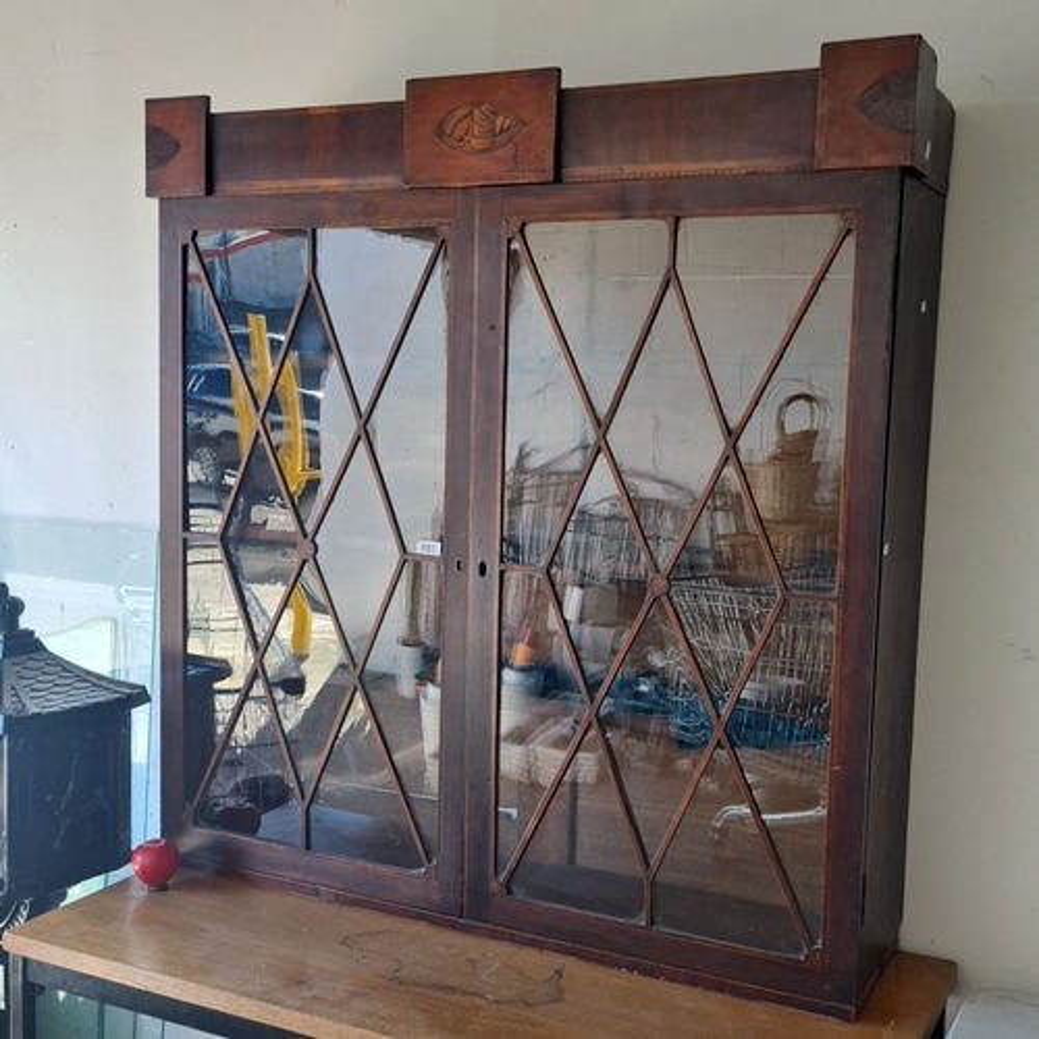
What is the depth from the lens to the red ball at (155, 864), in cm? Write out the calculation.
Edges: (155, 838), (155, 891)
Physical size across the view ~ 7.5 cm
Size in pixels = 891 - 838 = 53 px
Focal length ~ 1290 px
Depth = focal length * physical size / size in pixels = 1290 * 7.5 / 53 = 182.5 cm
